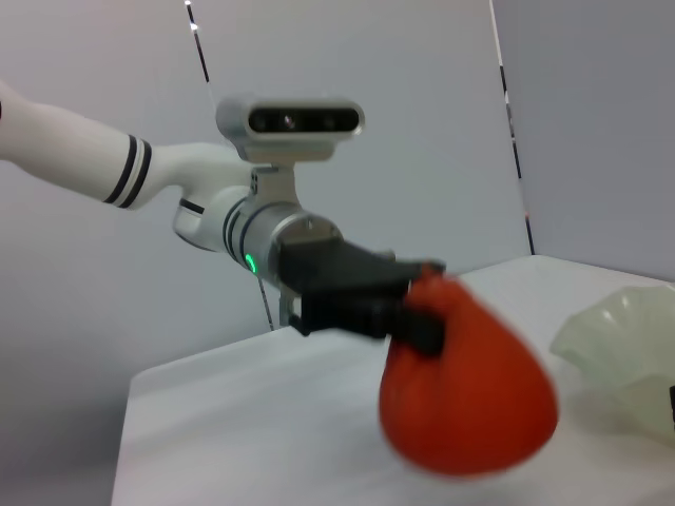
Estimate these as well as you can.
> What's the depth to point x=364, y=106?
I'd estimate 88.3 centimetres.
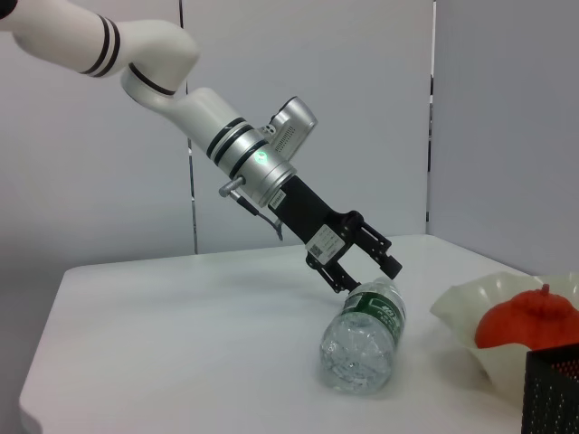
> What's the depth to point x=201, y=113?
I'd estimate 54.9 centimetres.
